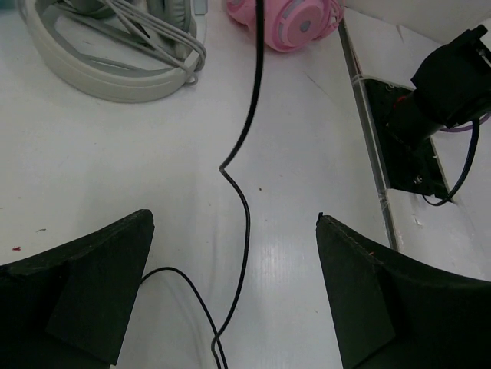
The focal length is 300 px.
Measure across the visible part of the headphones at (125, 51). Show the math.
Physical span ≈ 16.3 cm
Endpoints: (38, 51), (205, 51)
Apparent span = 205 − 38 = 167 px
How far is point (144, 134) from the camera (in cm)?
31.1
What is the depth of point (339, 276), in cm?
11.4
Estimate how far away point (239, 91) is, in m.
0.386
